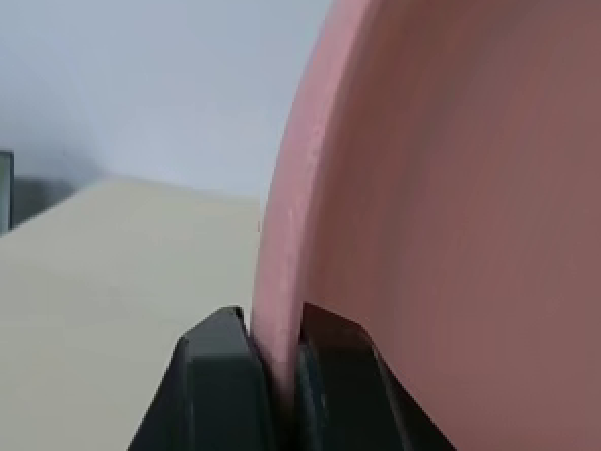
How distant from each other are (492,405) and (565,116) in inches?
2.02

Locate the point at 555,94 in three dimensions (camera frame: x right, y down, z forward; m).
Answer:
(0.042, -0.022, 0.143)

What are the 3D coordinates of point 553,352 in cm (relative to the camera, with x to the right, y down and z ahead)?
(4.6, 2.4, 15.6)

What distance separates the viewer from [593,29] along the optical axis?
0.147m

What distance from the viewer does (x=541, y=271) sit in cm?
14.8

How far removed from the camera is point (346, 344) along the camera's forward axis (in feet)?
0.259

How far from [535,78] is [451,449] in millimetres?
84

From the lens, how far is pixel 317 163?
79 millimetres

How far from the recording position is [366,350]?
0.257ft

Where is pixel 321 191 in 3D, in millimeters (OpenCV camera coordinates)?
(2, -3, 80)

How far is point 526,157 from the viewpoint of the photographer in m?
0.141

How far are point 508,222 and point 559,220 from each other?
1.4 centimetres

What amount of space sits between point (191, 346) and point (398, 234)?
0.177 ft

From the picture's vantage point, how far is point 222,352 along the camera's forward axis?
0.250 ft

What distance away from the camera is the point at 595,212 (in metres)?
0.156

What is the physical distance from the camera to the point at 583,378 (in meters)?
0.164
